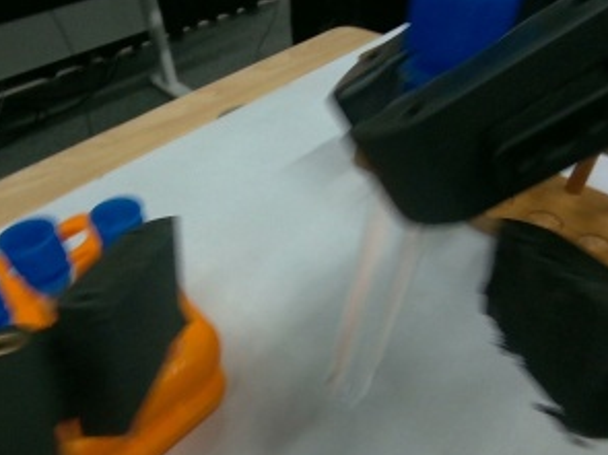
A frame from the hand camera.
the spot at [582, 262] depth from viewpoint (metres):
0.074
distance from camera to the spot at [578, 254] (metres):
0.076
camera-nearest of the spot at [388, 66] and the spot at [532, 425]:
spot at [388, 66]
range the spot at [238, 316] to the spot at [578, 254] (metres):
0.194
